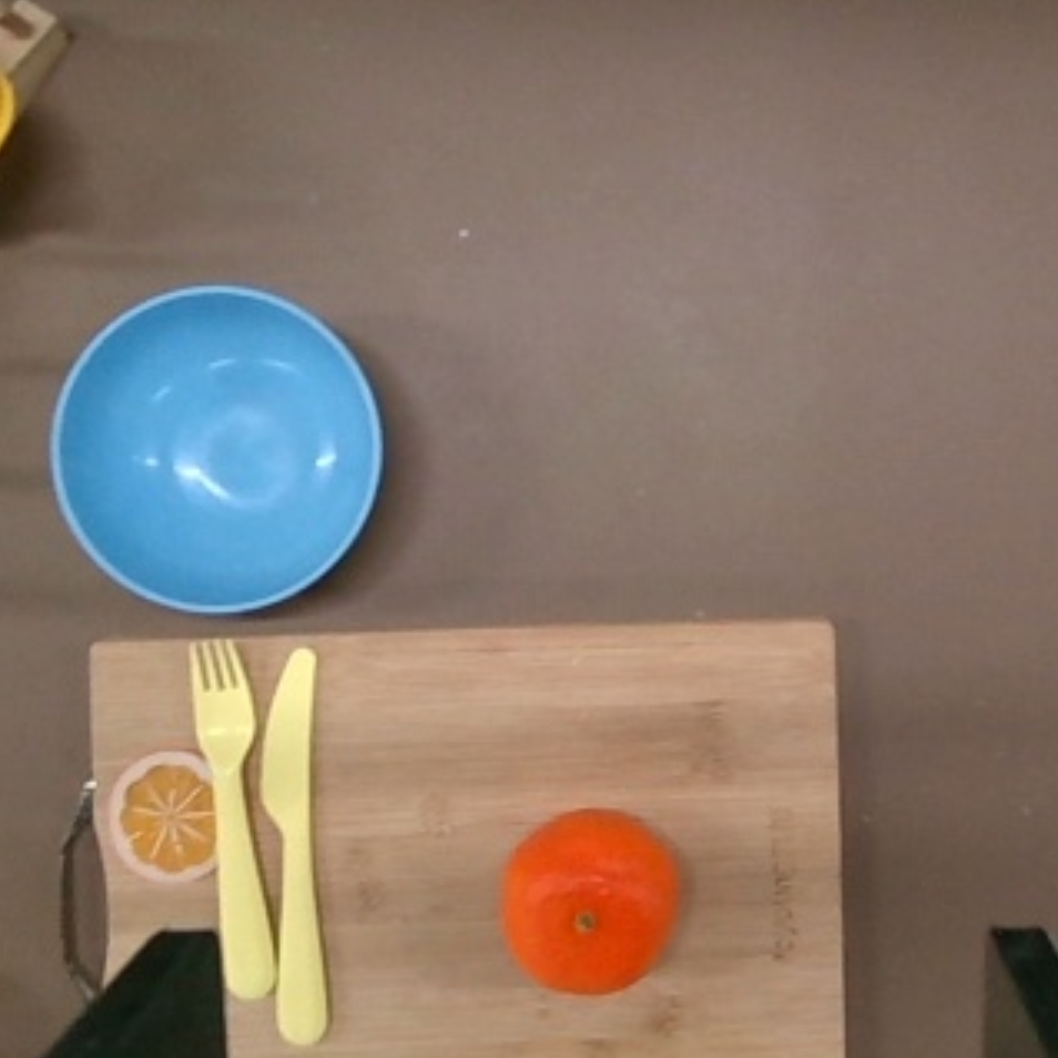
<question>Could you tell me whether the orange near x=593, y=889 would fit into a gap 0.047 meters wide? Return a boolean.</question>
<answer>False</answer>
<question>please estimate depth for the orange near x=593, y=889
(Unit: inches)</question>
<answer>20.4</answer>
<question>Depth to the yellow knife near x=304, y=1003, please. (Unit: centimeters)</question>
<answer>56.1</answer>
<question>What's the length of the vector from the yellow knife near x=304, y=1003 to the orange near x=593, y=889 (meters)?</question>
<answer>0.152</answer>
